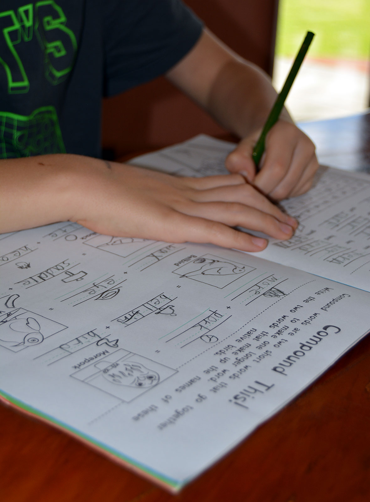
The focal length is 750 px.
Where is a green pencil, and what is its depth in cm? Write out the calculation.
Position in the image: (281, 99)
Opposite edges: (254, 162), (311, 31)
Size in the image = sqrt((311 - 254)^2 + (162 - 31)^2) = 143 px
Actual size: about 11.5 cm
Depth = focal length * actual size / size in the image = 750 * 11.5 / 143 = 60.3 cm
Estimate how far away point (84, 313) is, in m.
0.445
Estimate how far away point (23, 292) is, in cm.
46.5
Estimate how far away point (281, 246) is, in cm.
52.4
